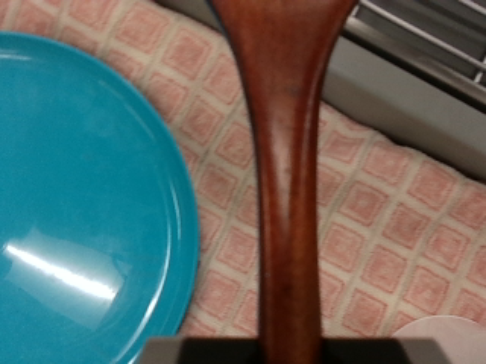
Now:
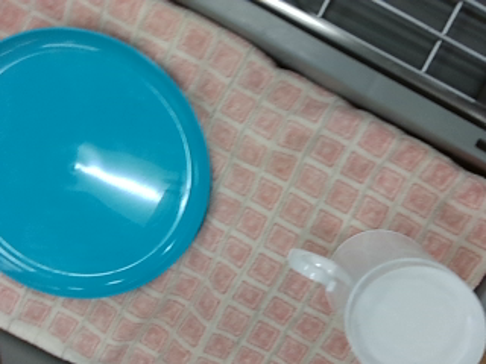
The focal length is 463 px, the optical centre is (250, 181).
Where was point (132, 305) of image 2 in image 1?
out of view
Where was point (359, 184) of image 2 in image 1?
[407, 250]
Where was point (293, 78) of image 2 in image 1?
hidden
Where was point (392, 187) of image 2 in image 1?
[453, 252]
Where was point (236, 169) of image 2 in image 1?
[236, 234]
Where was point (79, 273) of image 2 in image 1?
out of view
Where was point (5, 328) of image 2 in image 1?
out of view
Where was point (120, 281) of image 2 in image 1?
out of view
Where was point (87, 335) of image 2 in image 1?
out of view
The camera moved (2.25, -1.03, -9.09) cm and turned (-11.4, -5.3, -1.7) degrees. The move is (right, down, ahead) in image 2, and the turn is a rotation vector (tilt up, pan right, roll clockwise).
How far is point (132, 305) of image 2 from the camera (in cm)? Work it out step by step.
In image 1: out of view, so can't triangulate
Depth by eye ~ 32.0 cm
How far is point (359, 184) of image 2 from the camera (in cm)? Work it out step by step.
In image 1: (407, 250)
Lens distortion: small
With the camera's turn undone = (407, 250) rotated by (11.4, 5.3, 1.7) degrees = (454, 164)
Shift in x = 454 - 359 = 95 px
Pixels from centre = 454 - 250 = 204 px
Depth = (focal length * move right - pixels from centre * move ahead) / shift = (463 * 2.25 - 204 * (-9.09)) / 95 = (1041.75 - (-1854.36)) / 95 = 2896.11 / 95 = 30.5 cm
